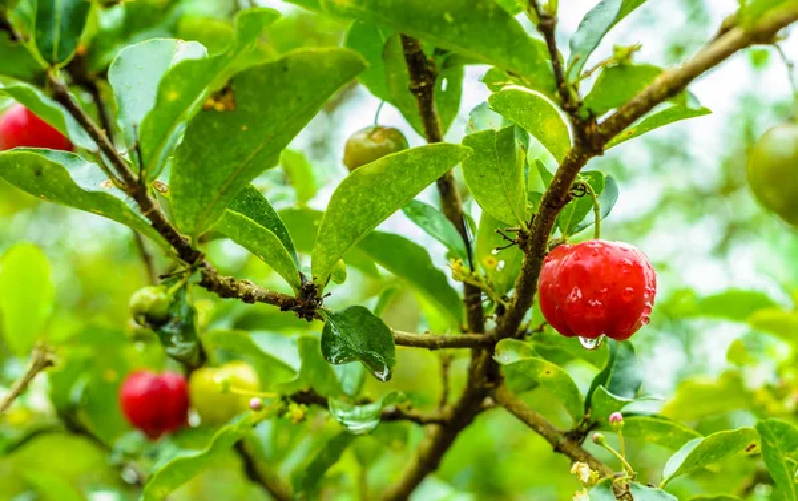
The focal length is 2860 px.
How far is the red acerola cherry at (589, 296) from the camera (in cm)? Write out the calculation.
Edges: (537, 290), (656, 290)
Actual span ≈ 2.2 cm
Apparent span = 656 - 537 = 119 px
Distance = focal length × actual span / apparent span = 2860 × 2.2 / 119 = 52.9 cm
